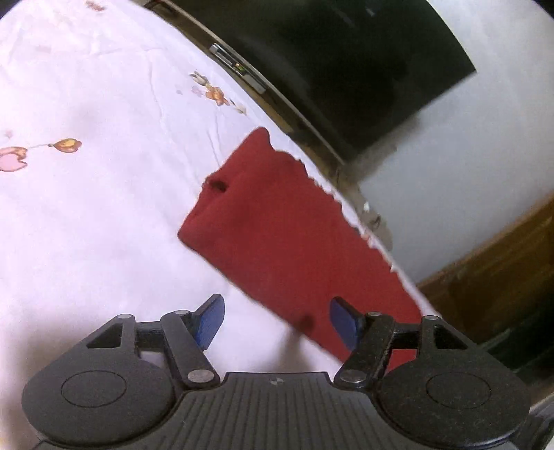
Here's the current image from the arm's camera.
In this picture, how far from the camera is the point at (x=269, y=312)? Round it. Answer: 17 centimeters.
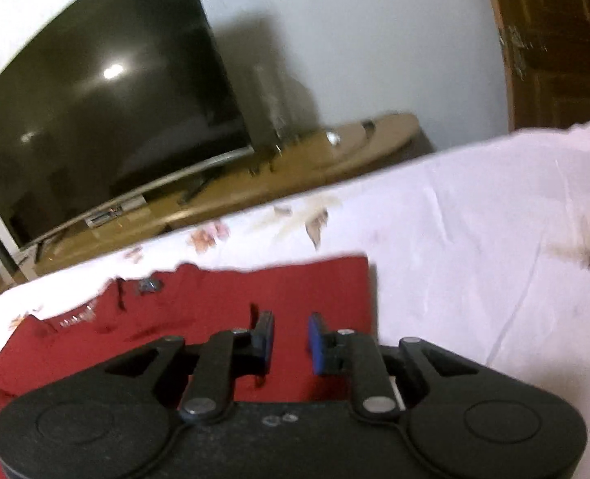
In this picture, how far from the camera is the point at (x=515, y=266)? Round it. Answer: 21 centimeters.
